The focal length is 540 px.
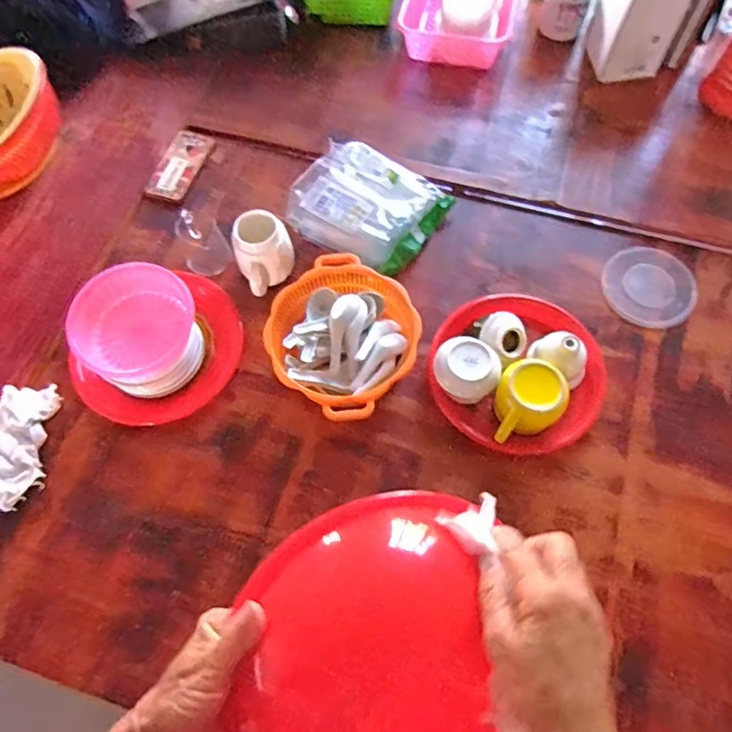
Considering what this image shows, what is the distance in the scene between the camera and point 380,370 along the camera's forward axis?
0.78 meters

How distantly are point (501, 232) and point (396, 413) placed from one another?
1.192ft

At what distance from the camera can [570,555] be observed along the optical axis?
13.22 inches

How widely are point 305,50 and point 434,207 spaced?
49.7 centimetres

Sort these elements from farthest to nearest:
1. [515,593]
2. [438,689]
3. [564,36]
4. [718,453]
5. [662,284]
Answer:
[564,36], [662,284], [718,453], [438,689], [515,593]

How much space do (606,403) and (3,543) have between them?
882 millimetres

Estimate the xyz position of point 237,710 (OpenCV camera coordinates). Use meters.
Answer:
(-0.084, 0.228, 0.348)

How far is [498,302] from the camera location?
842 millimetres

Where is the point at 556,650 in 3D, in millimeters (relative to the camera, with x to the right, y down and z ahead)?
(104, 155, 287)

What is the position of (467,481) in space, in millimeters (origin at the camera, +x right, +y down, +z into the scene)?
(152, 174, 800)

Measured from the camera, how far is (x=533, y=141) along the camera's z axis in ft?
3.30

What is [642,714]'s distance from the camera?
25.26 inches

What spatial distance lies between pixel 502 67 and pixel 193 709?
3.728ft

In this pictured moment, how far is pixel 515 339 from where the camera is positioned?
807mm

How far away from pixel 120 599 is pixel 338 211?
2.147 ft

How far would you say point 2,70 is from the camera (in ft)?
3.23

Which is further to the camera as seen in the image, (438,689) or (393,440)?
(393,440)

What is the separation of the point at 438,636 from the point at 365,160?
75.9cm

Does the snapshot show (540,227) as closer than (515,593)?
No

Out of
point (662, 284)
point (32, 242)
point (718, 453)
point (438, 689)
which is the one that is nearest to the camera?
point (438, 689)

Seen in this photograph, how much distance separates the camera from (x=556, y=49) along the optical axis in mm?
1127

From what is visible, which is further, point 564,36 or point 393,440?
point 564,36

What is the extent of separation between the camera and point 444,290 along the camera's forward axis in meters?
0.88
